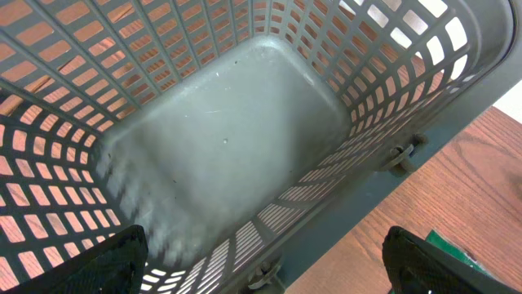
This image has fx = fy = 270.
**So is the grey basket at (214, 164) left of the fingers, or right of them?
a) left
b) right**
a

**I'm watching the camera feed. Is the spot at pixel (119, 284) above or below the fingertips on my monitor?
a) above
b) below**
b

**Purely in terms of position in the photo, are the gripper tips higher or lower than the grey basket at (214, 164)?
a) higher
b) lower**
b

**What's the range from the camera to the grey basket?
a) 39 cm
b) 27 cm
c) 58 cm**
a

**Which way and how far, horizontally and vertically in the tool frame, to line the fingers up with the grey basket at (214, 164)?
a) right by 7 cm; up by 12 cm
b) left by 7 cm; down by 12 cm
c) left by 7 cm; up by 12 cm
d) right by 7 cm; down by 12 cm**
b

